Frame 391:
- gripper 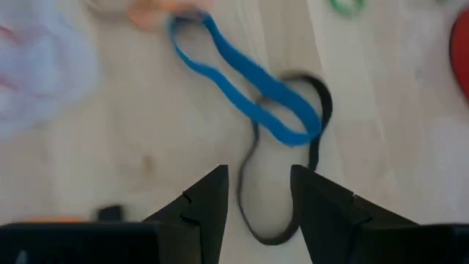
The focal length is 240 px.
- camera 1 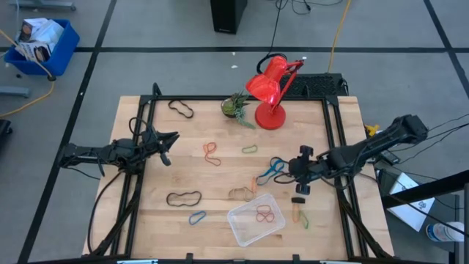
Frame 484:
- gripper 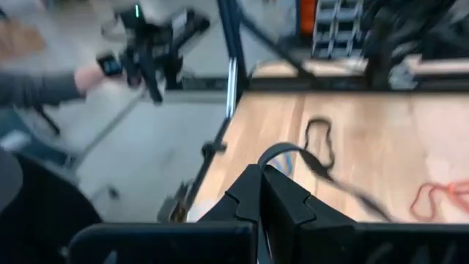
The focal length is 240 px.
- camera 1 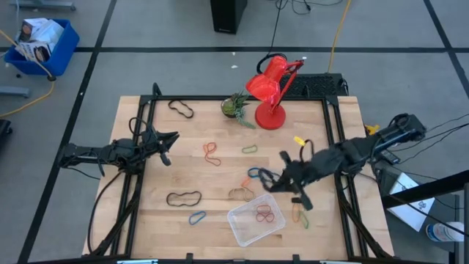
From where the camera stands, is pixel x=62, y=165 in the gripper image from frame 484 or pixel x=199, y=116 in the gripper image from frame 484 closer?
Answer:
pixel x=62, y=165 in the gripper image from frame 484
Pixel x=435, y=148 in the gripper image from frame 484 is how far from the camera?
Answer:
0.449 metres
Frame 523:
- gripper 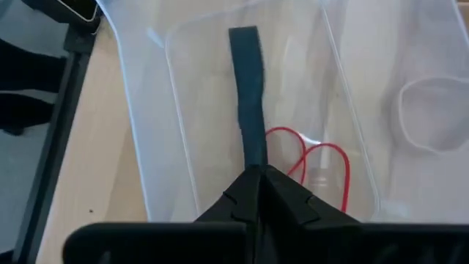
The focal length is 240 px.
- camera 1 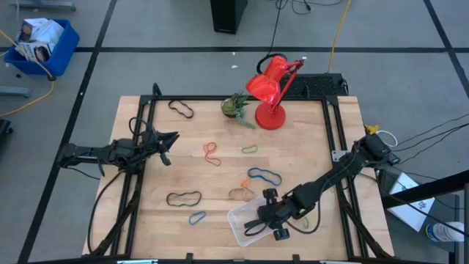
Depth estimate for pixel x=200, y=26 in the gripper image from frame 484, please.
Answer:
0.800 metres
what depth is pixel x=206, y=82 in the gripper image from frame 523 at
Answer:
0.172 metres
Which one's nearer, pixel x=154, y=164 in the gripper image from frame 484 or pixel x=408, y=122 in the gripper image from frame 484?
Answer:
pixel x=408, y=122 in the gripper image from frame 484
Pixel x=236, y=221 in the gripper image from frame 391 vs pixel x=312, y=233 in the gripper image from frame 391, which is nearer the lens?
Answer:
pixel x=312, y=233 in the gripper image from frame 391
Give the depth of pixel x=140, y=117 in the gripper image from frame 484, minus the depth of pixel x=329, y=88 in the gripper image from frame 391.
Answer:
1.963 metres
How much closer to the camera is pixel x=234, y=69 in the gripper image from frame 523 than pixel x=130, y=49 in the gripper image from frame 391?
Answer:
0.029 metres
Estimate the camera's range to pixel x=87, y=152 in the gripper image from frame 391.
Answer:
0.177 metres
